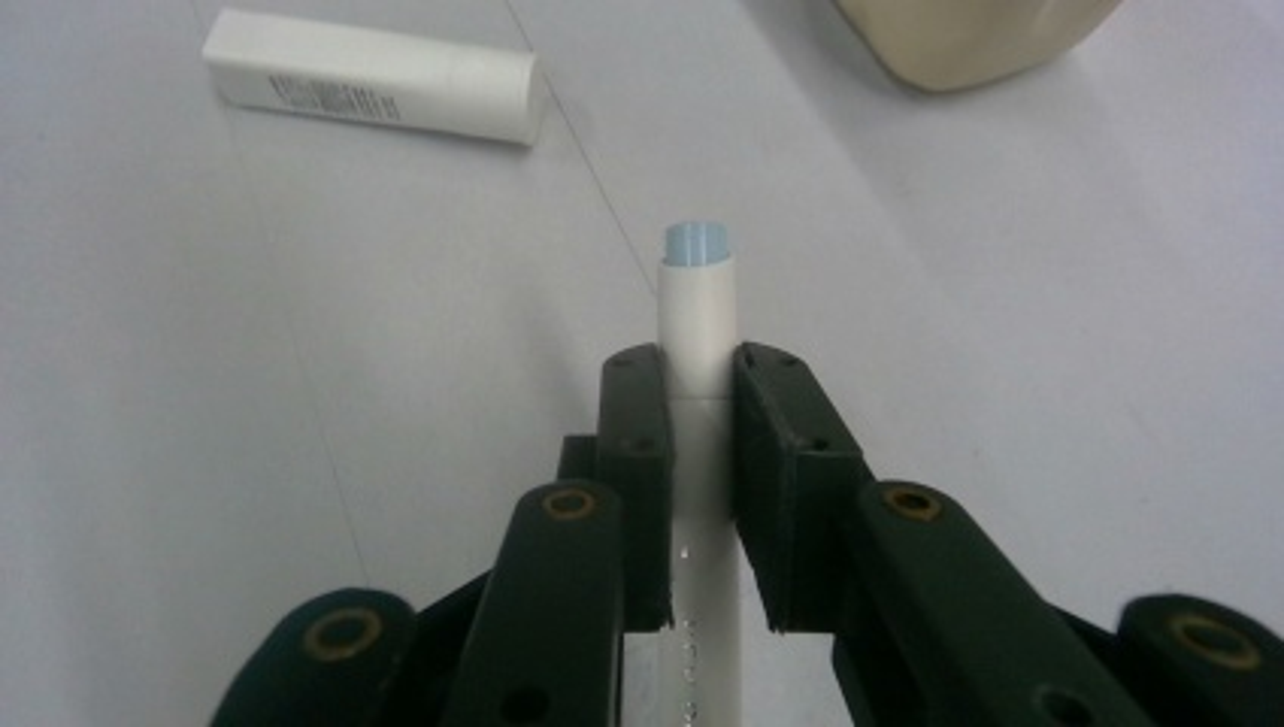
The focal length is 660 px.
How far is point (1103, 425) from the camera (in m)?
0.179
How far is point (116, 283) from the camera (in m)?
0.169
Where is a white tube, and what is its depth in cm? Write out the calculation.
Pixel: (301, 68)
Edges: (203, 52), (542, 101)
Span in the image = sqrt((542 - 203)^2 + (101 - 52)^2) = 343 px
Actual span ≈ 9.0 cm
Depth = focal length * actual span / span in the image = 660 * 9.0 / 343 = 17.3 cm
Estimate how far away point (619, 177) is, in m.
0.193
